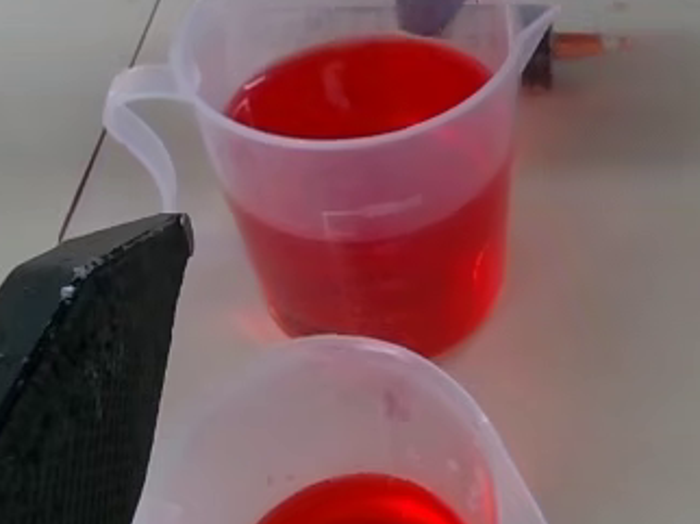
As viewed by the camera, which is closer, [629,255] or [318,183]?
[318,183]

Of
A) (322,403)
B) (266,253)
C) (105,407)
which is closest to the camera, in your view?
(105,407)

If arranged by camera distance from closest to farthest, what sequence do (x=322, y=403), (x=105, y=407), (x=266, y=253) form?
(x=105, y=407), (x=322, y=403), (x=266, y=253)

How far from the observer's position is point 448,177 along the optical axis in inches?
8.72

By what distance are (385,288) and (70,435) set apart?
17.6 cm

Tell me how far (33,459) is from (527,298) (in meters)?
0.234

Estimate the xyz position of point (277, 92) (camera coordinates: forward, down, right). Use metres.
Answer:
(0.269, -0.054, -0.023)

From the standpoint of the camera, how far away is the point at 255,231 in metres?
0.243

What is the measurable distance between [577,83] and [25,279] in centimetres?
29.9

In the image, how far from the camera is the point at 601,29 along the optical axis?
360 millimetres

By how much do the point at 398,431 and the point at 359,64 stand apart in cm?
12.3

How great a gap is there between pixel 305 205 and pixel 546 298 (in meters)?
0.103

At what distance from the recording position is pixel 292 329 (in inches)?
10.90

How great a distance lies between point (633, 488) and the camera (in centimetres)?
24.5

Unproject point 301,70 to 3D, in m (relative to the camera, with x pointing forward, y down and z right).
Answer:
(0.272, -0.061, -0.016)

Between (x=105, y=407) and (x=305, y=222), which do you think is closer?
(x=105, y=407)

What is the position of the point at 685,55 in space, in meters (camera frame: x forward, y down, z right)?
(0.345, -0.086, 0.140)

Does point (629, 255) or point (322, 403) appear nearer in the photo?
point (322, 403)

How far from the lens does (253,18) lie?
256 millimetres

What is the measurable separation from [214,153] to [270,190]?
0.019 m

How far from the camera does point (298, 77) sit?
0.891 ft

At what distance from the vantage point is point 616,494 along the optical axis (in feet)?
0.803

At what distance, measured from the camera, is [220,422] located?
7.69 inches
